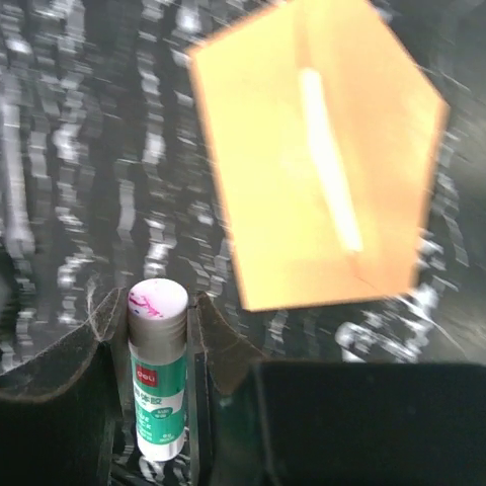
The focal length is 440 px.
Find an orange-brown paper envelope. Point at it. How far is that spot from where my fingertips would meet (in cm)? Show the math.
Where the fingertips would meet: pixel (158, 299), depth: about 14.9 cm
Orange-brown paper envelope: pixel (322, 108), depth: about 30.4 cm
Forward = object depth - fingertip depth = 30.4 - 14.9 = 15.5 cm
Right of the fingertips: about 10.5 cm
Down from the fingertips: about -11.4 cm
Distance = sqrt(forward^2 + right^2 + down^2) = sqrt(15.5^2 + 10.5^2 + (-11.4)^2) = 21.9 cm
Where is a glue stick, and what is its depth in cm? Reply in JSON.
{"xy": [155, 296], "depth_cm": 13.9}
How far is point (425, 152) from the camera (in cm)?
26.9
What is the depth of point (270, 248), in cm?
34.1
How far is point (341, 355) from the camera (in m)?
0.321
